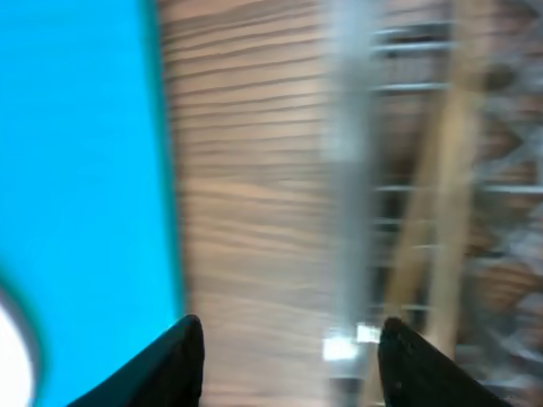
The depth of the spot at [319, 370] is 10.2 in.
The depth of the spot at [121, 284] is 11.0 in.
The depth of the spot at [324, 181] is 8.7 in.
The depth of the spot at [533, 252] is 7.7 in.
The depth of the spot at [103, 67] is 9.3 in.
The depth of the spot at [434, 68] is 7.4 in.
